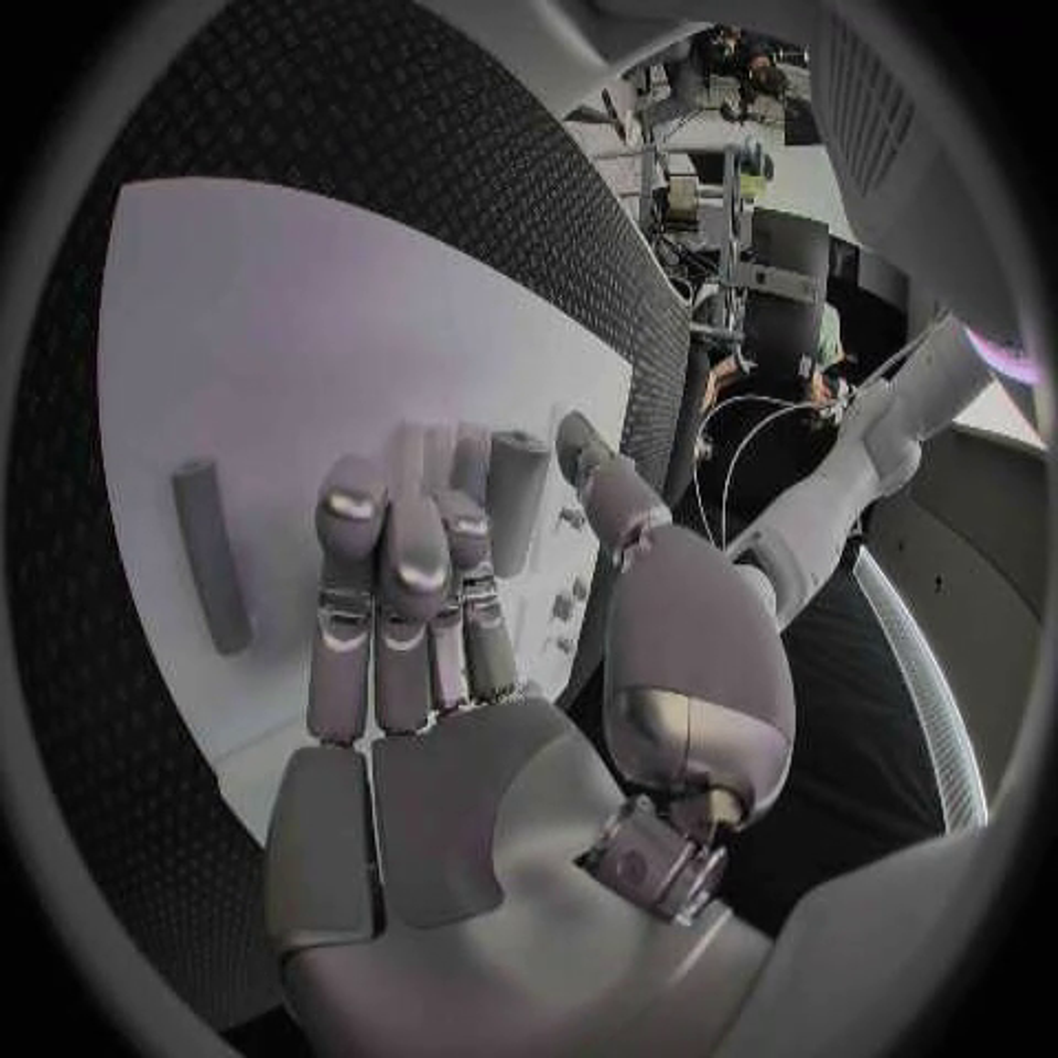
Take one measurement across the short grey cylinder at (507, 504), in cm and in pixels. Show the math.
Actual size: about 2.6 cm
Endpoints: (487, 502), (538, 507)
Size in pixels = sqrt((538 - 487)^2 + (507 - 502)^2) = 51 px
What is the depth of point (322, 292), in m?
0.074
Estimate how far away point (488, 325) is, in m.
0.134
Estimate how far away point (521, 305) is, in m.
0.147
